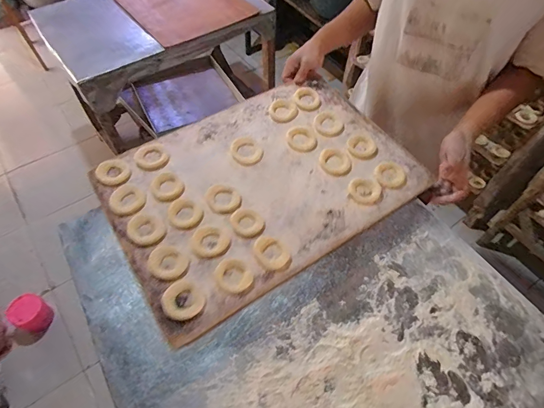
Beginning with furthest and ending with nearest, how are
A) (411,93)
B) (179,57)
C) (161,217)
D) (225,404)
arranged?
(179,57), (411,93), (161,217), (225,404)

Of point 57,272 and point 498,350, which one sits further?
point 57,272

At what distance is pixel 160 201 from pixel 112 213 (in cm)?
8.9

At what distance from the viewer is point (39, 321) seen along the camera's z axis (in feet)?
4.764

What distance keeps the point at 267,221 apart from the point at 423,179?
335mm

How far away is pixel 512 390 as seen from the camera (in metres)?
0.532

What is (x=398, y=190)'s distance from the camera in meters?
0.725

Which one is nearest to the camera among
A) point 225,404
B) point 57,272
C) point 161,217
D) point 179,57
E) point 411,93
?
point 225,404

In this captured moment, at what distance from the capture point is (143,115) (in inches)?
76.19

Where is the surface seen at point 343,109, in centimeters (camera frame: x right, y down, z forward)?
(16.9, -22.4, 85.4)

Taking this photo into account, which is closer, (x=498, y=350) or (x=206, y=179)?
(x=498, y=350)

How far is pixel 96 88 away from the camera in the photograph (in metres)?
1.309

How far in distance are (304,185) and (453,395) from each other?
42.8 cm

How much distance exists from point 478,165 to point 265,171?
1.295m

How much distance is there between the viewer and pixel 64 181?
1953mm

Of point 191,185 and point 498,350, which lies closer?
point 498,350

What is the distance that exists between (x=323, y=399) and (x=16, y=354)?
4.721 ft

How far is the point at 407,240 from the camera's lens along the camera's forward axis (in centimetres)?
66.9

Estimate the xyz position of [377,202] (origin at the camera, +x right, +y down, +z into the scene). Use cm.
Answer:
(20.9, -0.3, 71.3)

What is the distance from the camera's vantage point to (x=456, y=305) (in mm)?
602

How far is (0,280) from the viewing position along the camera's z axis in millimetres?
1593

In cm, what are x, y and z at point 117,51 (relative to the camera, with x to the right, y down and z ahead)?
(-57.3, -56.6, 133.0)

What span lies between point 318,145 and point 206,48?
908 millimetres
